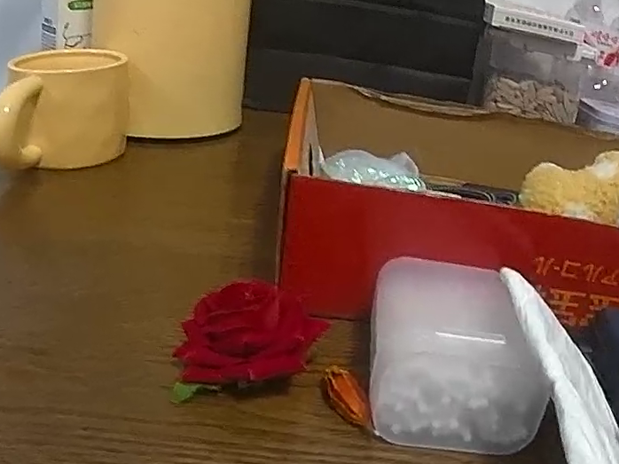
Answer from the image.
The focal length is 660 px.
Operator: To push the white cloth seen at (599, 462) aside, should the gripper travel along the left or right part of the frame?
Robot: right
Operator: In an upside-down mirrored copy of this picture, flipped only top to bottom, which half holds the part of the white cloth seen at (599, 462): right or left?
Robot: right
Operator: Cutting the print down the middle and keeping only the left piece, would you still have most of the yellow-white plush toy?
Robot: no
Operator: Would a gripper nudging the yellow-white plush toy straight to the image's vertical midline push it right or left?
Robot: left
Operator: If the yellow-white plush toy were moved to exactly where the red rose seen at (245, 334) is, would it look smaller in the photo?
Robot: no
